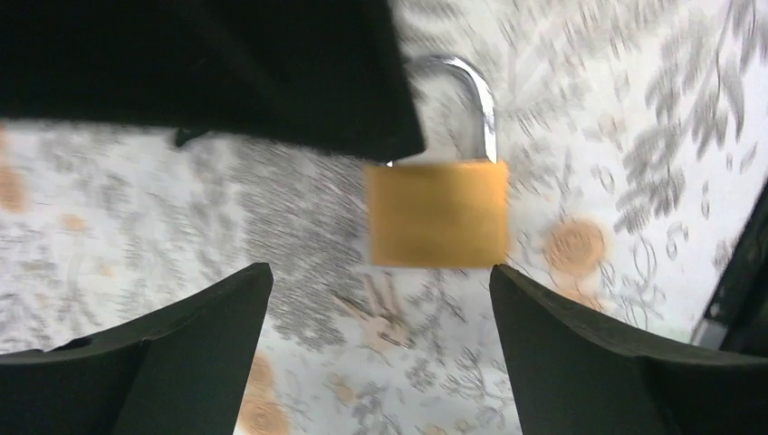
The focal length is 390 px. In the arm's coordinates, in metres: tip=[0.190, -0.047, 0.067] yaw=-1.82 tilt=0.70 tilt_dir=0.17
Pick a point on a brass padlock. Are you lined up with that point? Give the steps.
Brass padlock: at (437, 213)
Going straight down, the gripper lands at: (411, 239)
Gap right in the picture ~ 0.012 m
Gap up in the picture ~ 0.013 m
Picture right, in the arm's axes = (cos(yaw), sin(yaw)) = (cos(-1.82), sin(-1.82)) = (-0.247, -0.969)
Picture up, in the arm's axes = (-sin(yaw), cos(yaw)) = (0.969, -0.247)
Move = gap right * picture right + gap up * picture up = 0.012 * (-0.247, -0.969) + 0.013 * (0.969, -0.247) = (0.010, -0.015) m
Target = tip + move = (0.190, -0.047) + (0.010, -0.015) = (0.200, -0.062) m
Distance to move = sqrt(0.010**2 + (-0.015)**2) = 0.018 m
Lined up (within 0.02 m)? 0.018 < 0.02, so yes
